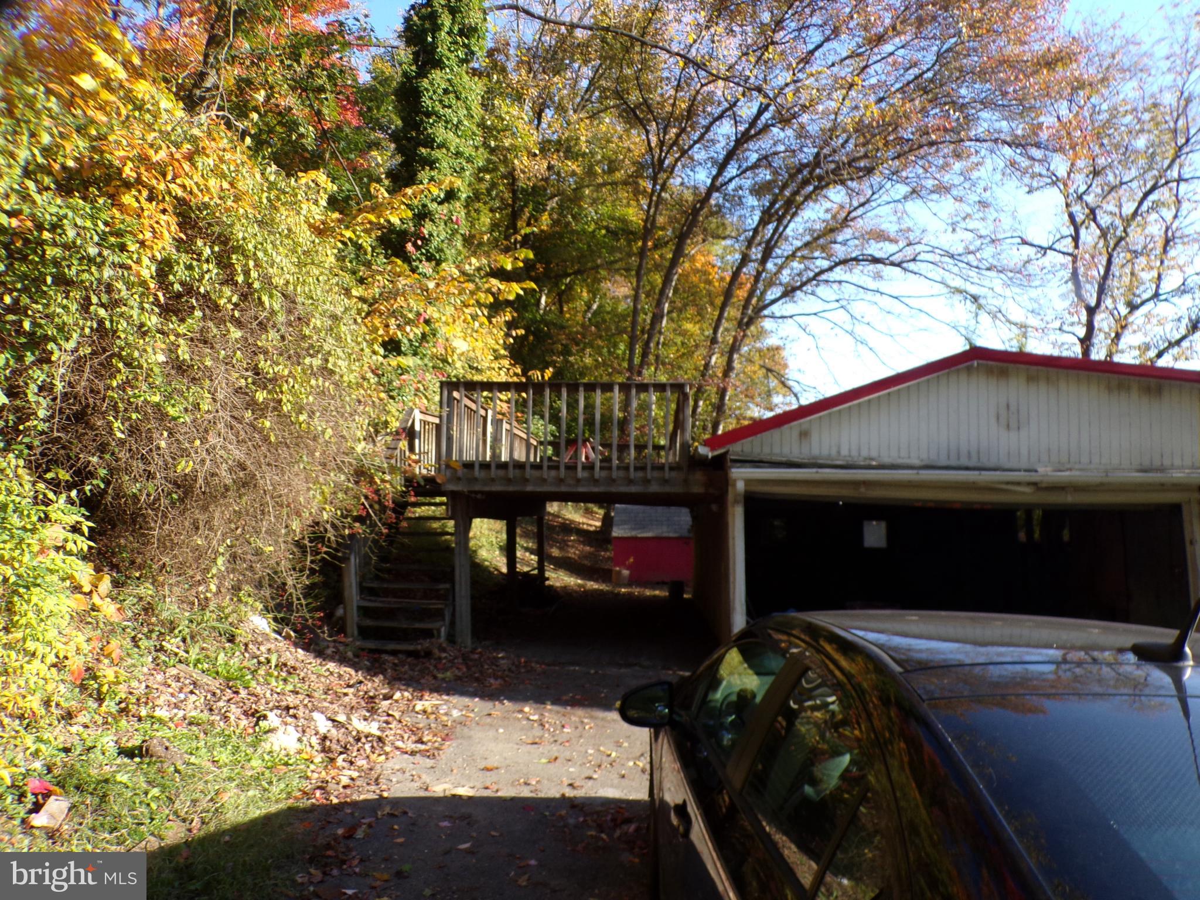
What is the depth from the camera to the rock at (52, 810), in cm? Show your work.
Edge pixels: (64, 797), (33, 828)
True span across the view ~ 20.9 cm
Span in pixels = sqrt((64 - 33)**2 + (828 - 797)**2) = 44 px
Focal length ~ 830 px
Depth = focal length * true span / span in pixels = 830 * 20.9 / 44 = 394.2 cm
